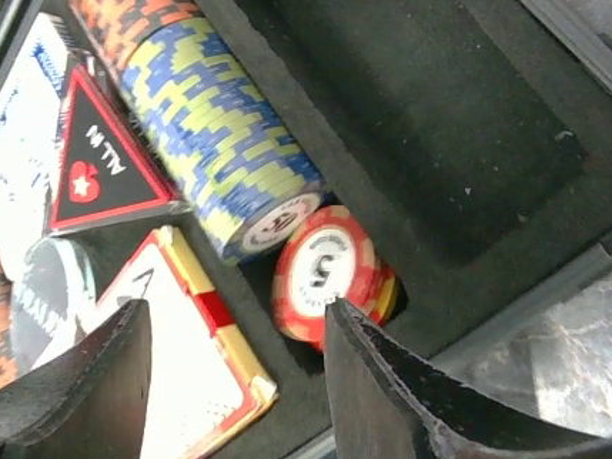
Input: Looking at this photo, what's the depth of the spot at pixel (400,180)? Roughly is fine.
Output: about 17 centimeters
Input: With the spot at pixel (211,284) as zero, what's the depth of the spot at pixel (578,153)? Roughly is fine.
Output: about -4 centimeters
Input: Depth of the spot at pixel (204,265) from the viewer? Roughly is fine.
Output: about 19 centimeters
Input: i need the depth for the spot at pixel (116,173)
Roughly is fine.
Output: about 20 centimeters
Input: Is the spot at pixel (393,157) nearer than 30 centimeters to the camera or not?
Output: yes
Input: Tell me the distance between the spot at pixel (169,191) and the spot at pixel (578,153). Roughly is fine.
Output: about 11 centimeters
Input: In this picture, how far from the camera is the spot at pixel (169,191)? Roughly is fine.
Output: about 19 centimeters
